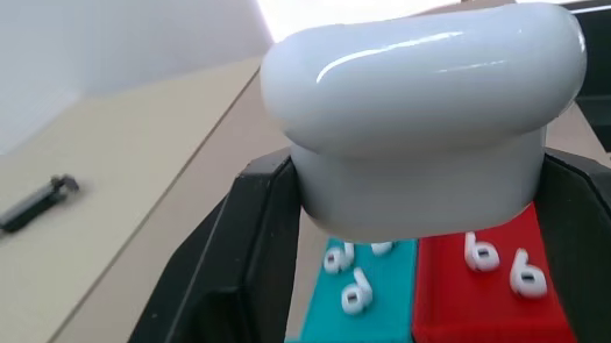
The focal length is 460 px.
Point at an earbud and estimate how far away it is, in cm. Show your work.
Location: (482, 258)
Edge pixels: (464, 251), (496, 251)
Apparent size = 496 - 464 = 32 px
Physical size ~ 1.7 cm
Depth = focal length * physical size / apparent size = 460 * 1.7 / 32 = 24.4 cm
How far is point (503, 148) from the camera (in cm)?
8.4
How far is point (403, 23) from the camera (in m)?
0.074
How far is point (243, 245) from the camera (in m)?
0.067
